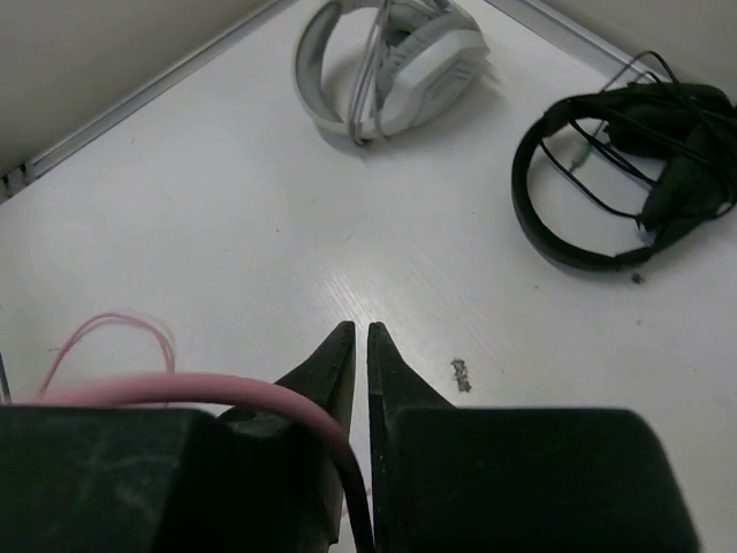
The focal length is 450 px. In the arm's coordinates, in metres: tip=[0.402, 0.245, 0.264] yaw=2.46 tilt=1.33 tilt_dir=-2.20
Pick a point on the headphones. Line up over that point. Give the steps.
Headphones: at (431, 45)
Going straight down, the gripper lands at: (435, 427)
Offset right in the picture: about 0.023 m
Offset up in the picture: about 0.311 m
Picture right, in the arm's axes = (cos(yaw), sin(yaw)) = (cos(2.46), sin(2.46)) = (-0.777, 0.630)
Picture up, in the arm's axes = (-sin(yaw), cos(yaw)) = (-0.630, -0.777)
Move = offset right * picture right + offset up * picture up = 0.023 * (-0.777, 0.630) + 0.311 * (-0.630, -0.777) = (-0.214, -0.227) m
New position = tip + move = (0.402, 0.245) + (-0.214, -0.227) = (0.188, 0.018) m
Length of the move = sqrt((-0.214)^2 + (-0.227)^2) = 0.312 m
Already lined up (within 0.02 m)? 0.312 >= 0.02, so no
